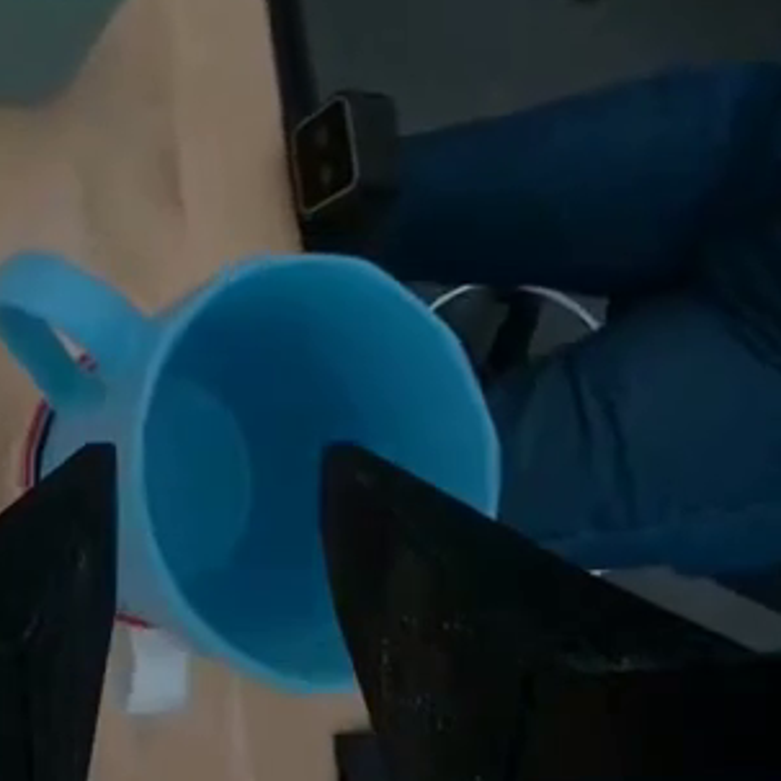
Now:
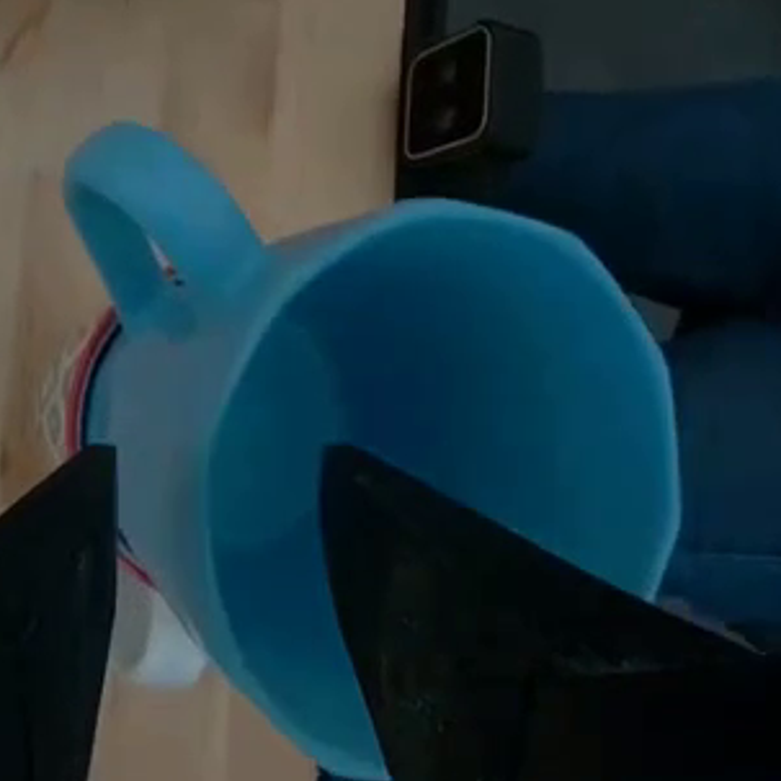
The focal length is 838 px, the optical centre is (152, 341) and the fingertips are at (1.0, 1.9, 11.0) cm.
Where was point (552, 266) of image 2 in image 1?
[368, 293]
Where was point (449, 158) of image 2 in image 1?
[338, 205]
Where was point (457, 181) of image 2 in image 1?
[348, 224]
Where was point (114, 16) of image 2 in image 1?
[32, 143]
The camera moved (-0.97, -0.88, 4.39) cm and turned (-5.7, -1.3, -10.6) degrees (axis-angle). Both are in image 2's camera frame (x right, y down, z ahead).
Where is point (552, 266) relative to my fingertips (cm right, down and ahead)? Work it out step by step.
Match in image 1: (368, 293)
Lens distortion: small
With the camera's turn undone = (368, 293) rotated by (5.7, 1.3, 10.6) degrees = (403, 252)
Shift in x = 403 - 552 = -149 px
Pixels from centre = 403 - 152 = 251 px
Depth = (focal length × move right - pixels from centre × move ahead) / shift = (838 × (-0.97) - 251 × 4.39) / (-149) = (-812.86 - 1101.89) / (-149) = -1914.75 / (-149) = 12.9 cm
Right of the camera = (x - centre x) × depth / focal length = (552 - 152) × 12.9 / 838 = 6.2 cm
Down from the camera = (y - centre y) × depth / focal length = (266 - 341) × 12.9 / 838 = -1.2 cm
Offset = (right, down, depth) - fingertips = (6.2, -1.2, 12.9) - (1.0, 1.9, 11.0) = (5.2, -3.1, 1.9) cm
Between the fingers? no
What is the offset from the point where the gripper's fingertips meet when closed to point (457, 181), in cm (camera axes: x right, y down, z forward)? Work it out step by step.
Match in image 1: (348, 224)
Lens distortion: small
With the camera's turn undone = (348, 224) rotated by (5.7, 1.3, 10.6) degrees = (398, 178)
Shift in x = 398 - 457 = -59 px
Pixels from centre = 398 - 152 = 246 px
Depth = (focal length × move right - pixels from centre × move ahead) / shift = (838 × (-0.97) - 246 × 4.39) / (-59) = (-812.86 - 1079.94) / (-59) = -1892.8 / (-59) = 32.1 cm
Right of the camera = (x - centre x) × depth / focal length = (457 - 152) × 32.1 / 838 = 11.7 cm
Down from the camera = (y - centre y) × depth / focal length = (181 - 341) × 32.1 / 838 = -6.1 cm
Offset = (right, down, depth) - fingertips = (11.7, -6.1, 32.1) - (1.0, 1.9, 11.0) = (10.7, -8.0, 21.1) cm
Between the fingers? no
